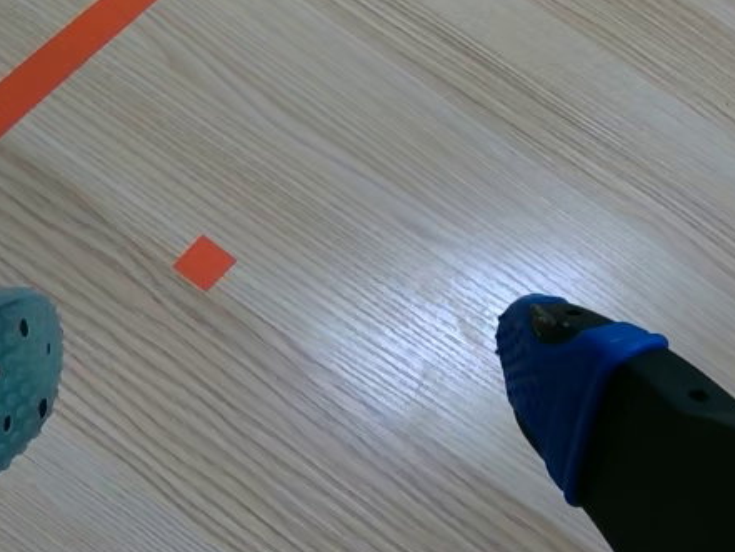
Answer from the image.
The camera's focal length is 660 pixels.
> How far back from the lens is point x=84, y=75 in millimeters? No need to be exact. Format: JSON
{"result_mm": 304}
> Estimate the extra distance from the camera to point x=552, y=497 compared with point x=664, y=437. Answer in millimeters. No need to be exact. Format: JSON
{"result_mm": 197}
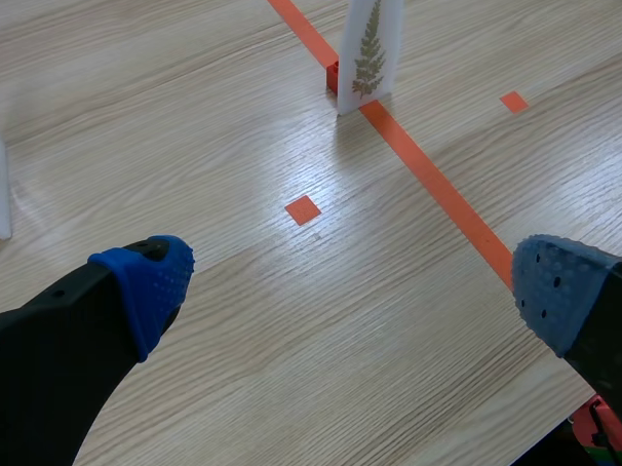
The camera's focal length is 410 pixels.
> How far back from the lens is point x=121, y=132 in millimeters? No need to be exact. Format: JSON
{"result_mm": 325}
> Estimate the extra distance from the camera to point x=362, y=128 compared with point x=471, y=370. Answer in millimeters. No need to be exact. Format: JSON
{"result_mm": 74}
